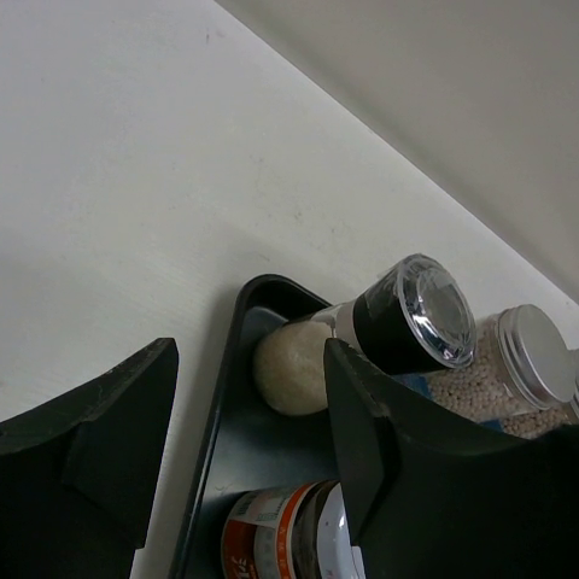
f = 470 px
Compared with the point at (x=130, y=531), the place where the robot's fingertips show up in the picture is higher.
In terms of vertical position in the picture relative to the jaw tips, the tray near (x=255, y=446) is further down.
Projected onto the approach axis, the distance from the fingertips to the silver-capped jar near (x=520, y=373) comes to 4.2 centimetres.
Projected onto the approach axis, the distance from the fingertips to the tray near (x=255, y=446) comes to 3.4 centimetres.
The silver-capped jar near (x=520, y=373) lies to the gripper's right.
